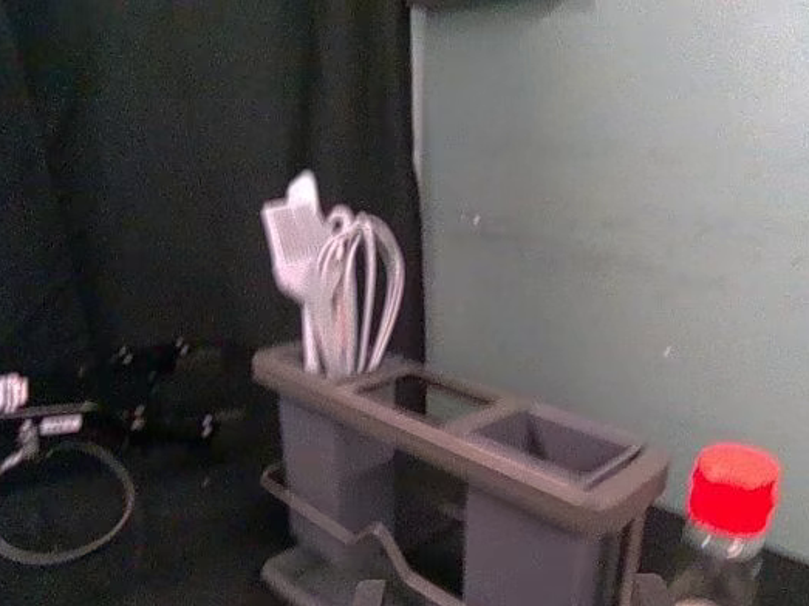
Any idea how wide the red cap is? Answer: ~0.031m
